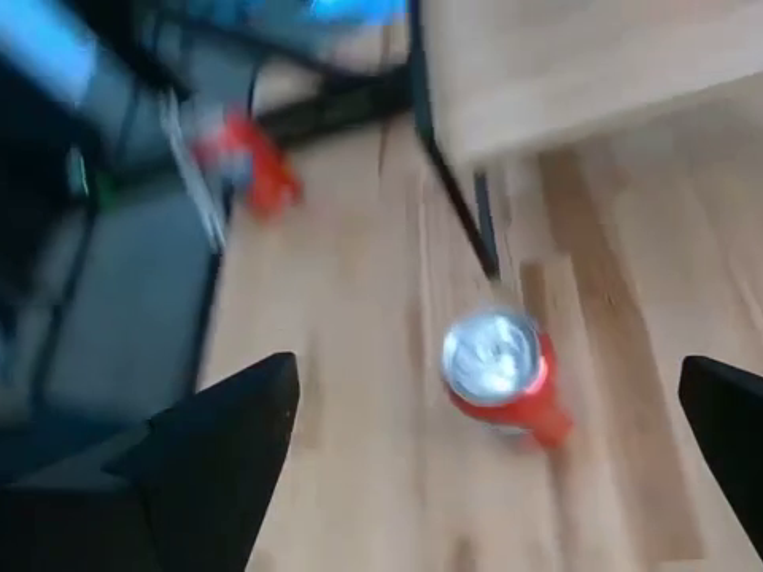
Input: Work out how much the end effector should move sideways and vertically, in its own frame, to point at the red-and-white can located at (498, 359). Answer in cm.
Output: You'd move 1.2 cm right and 7.5 cm down.
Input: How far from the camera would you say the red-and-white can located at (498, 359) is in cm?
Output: Somewhere near 27.0 cm.
